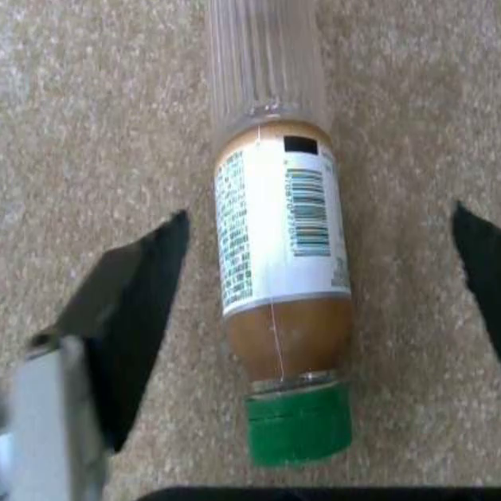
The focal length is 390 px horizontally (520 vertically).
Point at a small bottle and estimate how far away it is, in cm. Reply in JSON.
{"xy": [286, 295], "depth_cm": 13.4}
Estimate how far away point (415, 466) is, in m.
0.17
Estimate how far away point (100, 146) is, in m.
0.20
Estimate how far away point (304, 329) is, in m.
0.14
